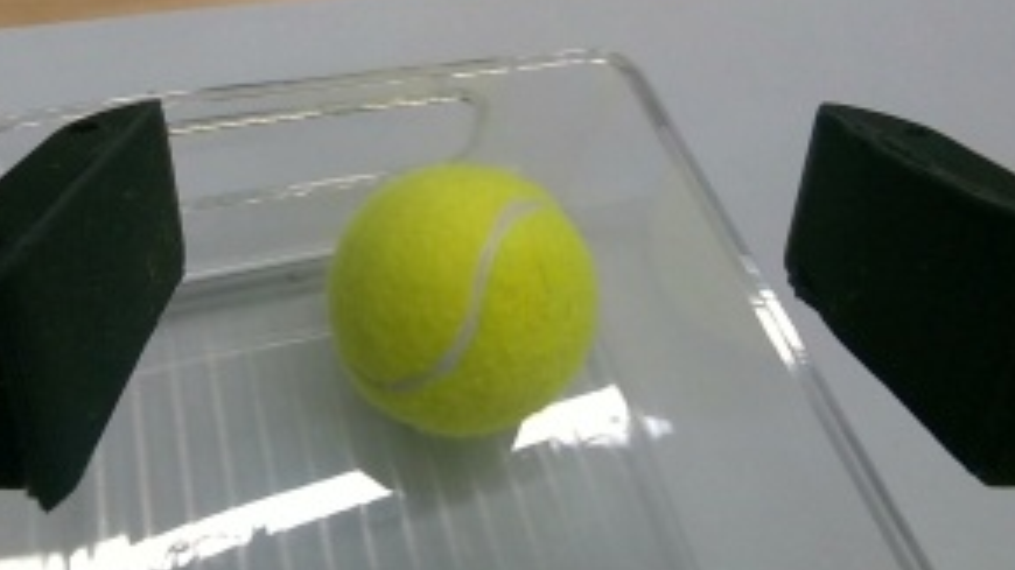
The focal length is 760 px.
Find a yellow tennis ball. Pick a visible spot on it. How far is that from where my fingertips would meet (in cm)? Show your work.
Where the fingertips would meet: at (470, 176), depth ≈ 10.8 cm
Yellow tennis ball: at (460, 298), depth ≈ 16.7 cm
Forward = object depth − fingertip depth = 16.7 − 10.8 = 5.9 cm
Right of the fingertips ≈ 0.0 cm
Down from the fingertips ≈ 2.4 cm
Distance = √(forward² + right² + down²) = √(5.9² + 0.0² + 2.4²) = 6.4 cm
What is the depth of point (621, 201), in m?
0.259
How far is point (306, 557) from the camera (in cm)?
18.3
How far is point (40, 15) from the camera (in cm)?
30.4
